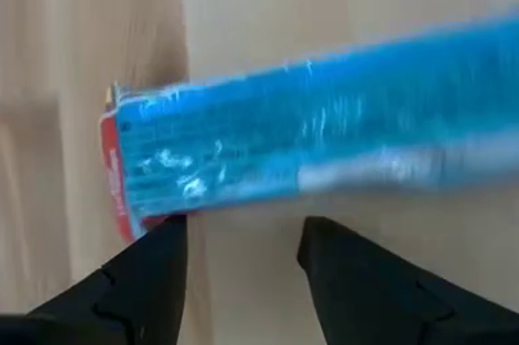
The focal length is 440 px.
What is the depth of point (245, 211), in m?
0.109
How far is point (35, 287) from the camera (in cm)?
12.9
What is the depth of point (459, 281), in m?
0.093
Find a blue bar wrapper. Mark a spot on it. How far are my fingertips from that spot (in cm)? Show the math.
Where the fingertips would meet: at (250, 236), depth ≈ 11.0 cm
Blue bar wrapper: at (369, 102), depth ≈ 8.9 cm
Ahead = object depth - fingertip depth = 8.9 - 11.0 = -2.1 cm
Right of the fingertips ≈ 2.2 cm
Down from the fingertips ≈ -3.1 cm
Straight-line distance = √(ahead² + right² + down²) = √((-2.1)² + 2.2² + (-3.1)²) = 4.3 cm
